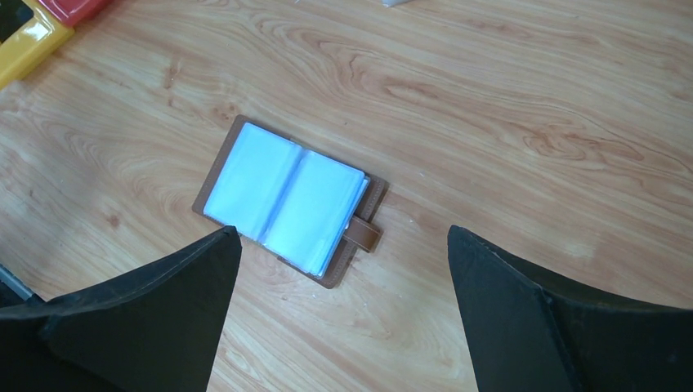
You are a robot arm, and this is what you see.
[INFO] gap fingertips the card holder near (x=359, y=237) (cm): 14.3
